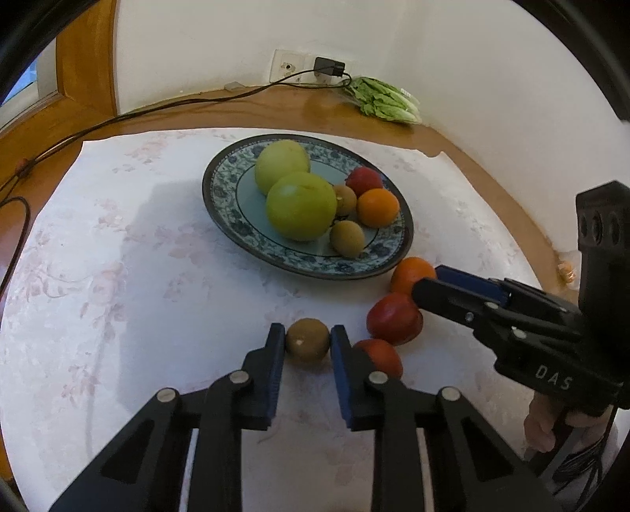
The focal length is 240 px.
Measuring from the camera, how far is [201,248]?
5.84 inches

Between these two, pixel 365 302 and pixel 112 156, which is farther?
pixel 112 156

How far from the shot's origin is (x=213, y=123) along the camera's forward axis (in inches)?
10.75

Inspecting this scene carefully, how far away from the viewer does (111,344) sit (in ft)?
0.32

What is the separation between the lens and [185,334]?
0.381ft

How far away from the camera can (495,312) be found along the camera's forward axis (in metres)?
0.09

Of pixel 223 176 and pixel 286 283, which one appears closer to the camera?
pixel 286 283

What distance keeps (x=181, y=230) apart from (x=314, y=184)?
9.6cm

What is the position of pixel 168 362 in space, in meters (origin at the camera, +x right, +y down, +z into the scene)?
(-0.071, 0.049, 0.105)

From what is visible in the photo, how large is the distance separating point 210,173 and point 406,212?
0.17 metres

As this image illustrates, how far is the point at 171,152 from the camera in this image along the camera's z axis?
0.21m

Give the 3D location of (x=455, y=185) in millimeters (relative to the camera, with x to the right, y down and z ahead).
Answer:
(241, -133, 313)

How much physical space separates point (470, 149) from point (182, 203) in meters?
0.73

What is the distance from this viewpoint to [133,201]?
0.512 feet

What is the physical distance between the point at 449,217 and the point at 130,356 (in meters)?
0.33

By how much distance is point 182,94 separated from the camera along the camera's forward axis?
1.051ft

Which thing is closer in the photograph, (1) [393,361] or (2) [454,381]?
(1) [393,361]

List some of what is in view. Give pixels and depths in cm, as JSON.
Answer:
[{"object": "floral cloth", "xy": [118, 299], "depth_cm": 11.3}, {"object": "patterned plate", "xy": [252, 232], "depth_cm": 15.6}, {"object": "brown kiwi", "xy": [307, 341], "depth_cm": 11.2}]
